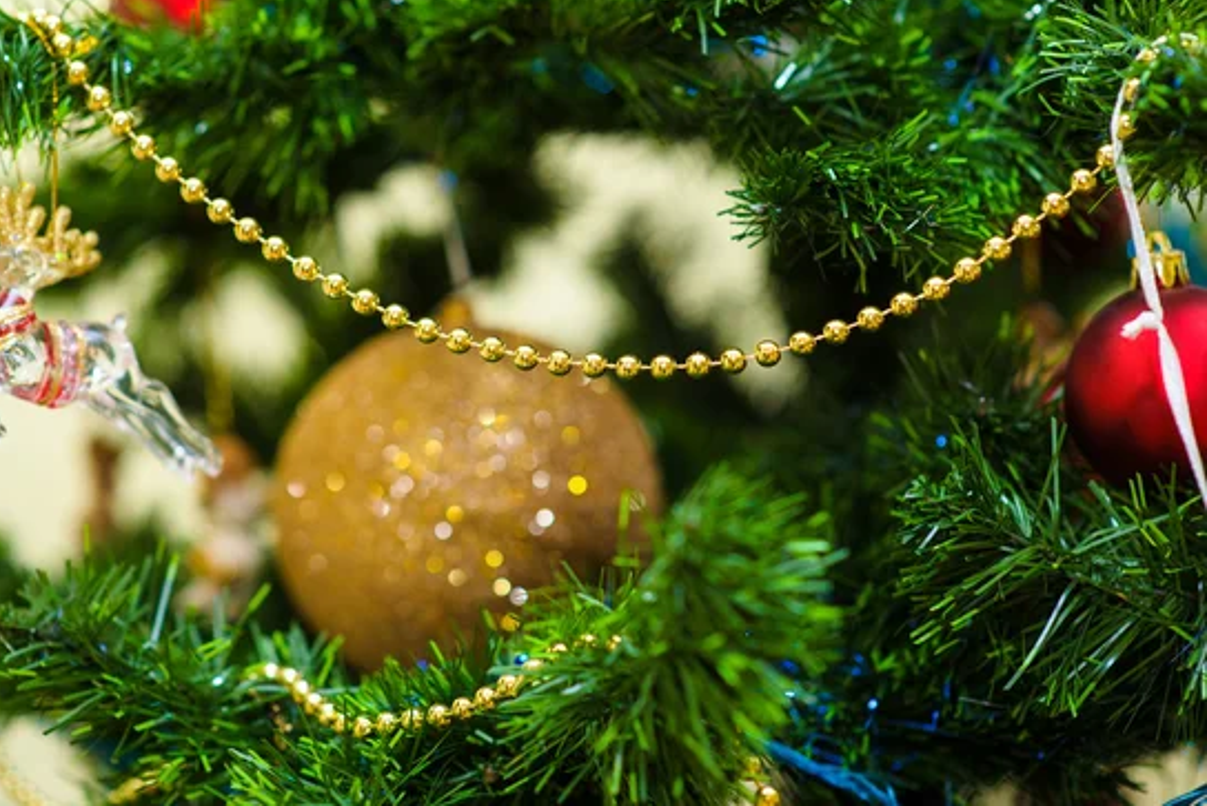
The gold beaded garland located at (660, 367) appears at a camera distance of 22.8 inches.
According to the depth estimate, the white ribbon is 22.3 inches from the camera.
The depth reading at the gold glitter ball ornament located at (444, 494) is 26.0 inches.
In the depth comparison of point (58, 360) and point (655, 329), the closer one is point (58, 360).
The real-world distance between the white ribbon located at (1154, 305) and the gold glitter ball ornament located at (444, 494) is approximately 9.2 inches.
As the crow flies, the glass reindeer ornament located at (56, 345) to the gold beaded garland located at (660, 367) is 7.4 inches.
